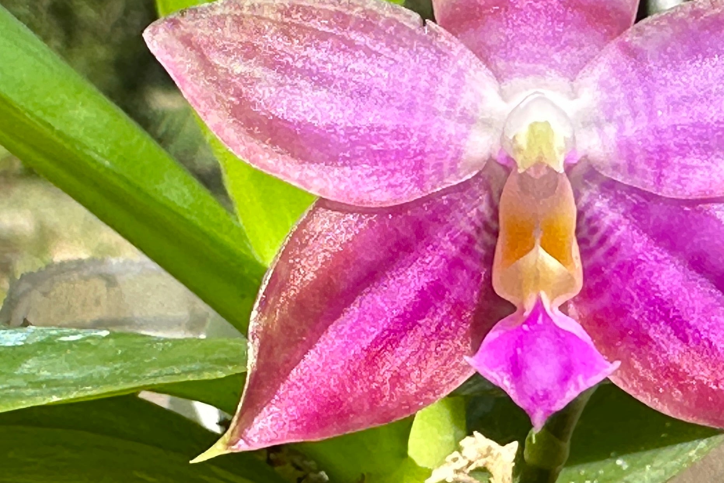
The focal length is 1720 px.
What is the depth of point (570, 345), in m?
0.12
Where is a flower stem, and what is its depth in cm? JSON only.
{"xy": [549, 450], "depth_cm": 14.9}
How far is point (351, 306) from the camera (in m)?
0.13
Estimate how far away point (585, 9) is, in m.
0.14
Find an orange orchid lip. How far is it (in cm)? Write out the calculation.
Pixel: (536, 239)
Edge pixels: (528, 310), (538, 163)
Size in pixels = √((538 - 528)² + (310 - 163)²) = 147 px
Actual size ≈ 1.1 cm
Depth = focal length × actual size / size in pixels = 1720 × 1.1 / 147 = 12.9 cm
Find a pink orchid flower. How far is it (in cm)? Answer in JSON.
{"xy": [546, 154], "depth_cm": 13.0}
